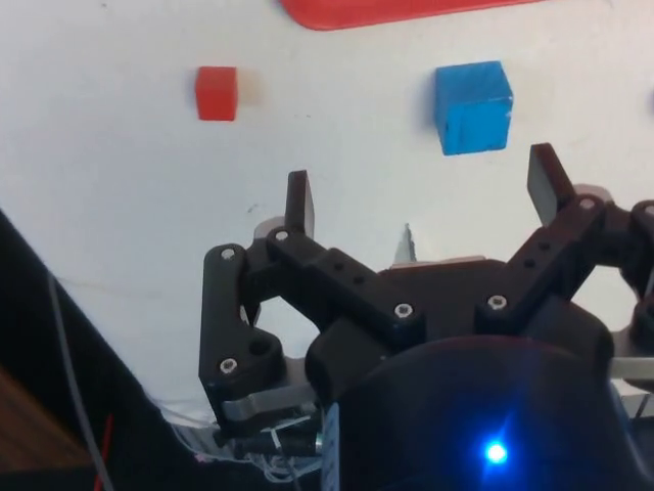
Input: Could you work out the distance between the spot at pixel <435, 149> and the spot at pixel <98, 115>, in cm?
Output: 28.5 cm
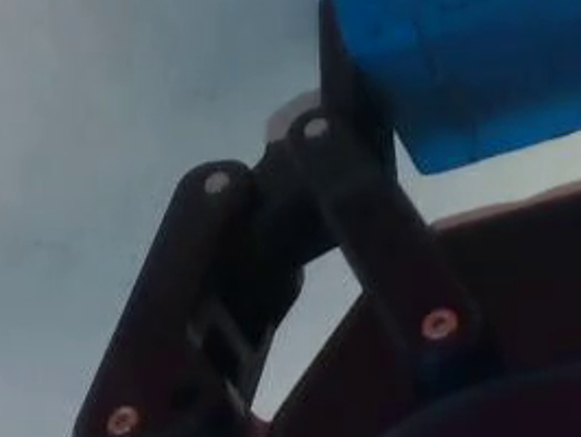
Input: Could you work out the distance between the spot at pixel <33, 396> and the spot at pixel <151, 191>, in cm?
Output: 11.9 cm
